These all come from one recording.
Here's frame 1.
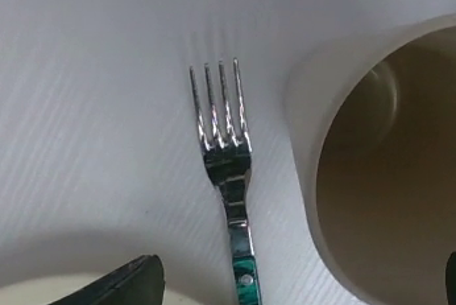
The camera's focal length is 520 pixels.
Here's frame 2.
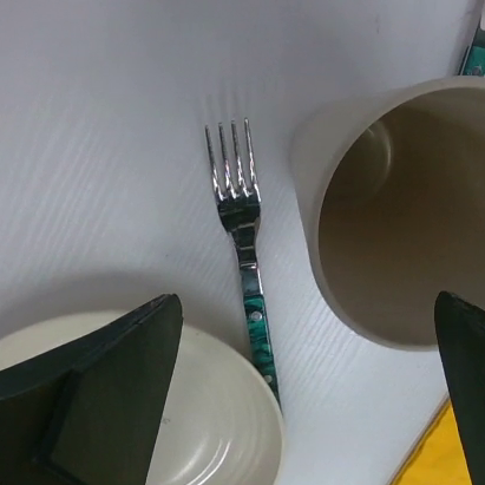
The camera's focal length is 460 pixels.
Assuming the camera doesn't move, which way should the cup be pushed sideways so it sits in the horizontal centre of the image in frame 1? left
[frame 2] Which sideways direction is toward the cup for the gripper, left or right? right
